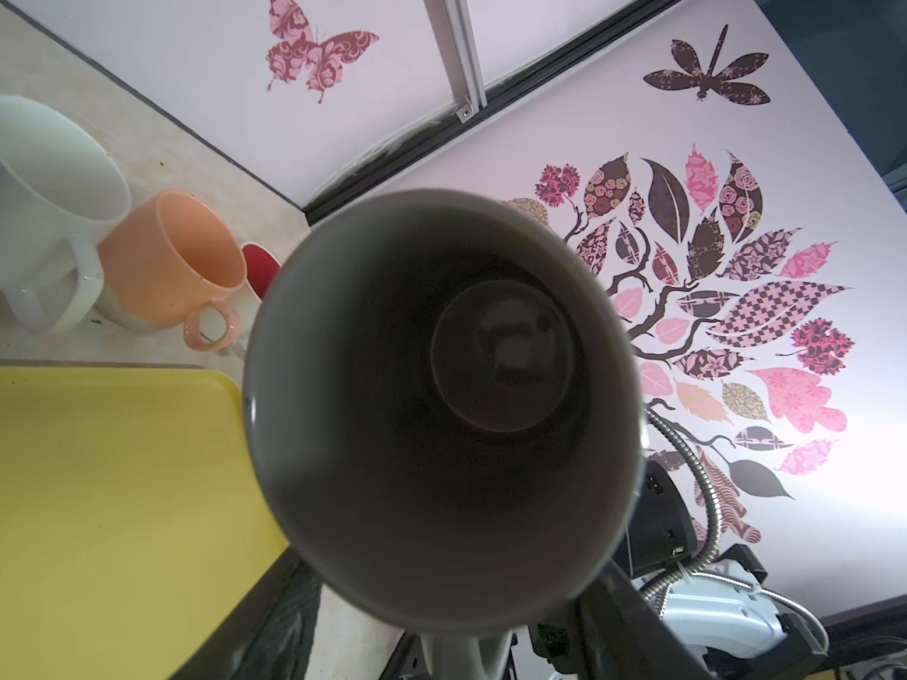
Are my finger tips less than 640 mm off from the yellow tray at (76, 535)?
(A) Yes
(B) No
A

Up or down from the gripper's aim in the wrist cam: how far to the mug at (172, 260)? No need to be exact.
1 mm up

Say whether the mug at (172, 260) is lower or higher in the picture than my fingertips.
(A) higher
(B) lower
A

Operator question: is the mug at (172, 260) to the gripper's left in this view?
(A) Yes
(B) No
A

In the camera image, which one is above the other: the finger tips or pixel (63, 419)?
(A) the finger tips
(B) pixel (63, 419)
B

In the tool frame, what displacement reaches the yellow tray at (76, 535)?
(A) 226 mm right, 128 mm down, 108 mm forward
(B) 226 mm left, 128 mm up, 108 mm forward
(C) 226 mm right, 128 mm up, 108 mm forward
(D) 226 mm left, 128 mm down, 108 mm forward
D

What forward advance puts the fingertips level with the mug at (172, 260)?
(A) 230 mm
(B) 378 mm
A

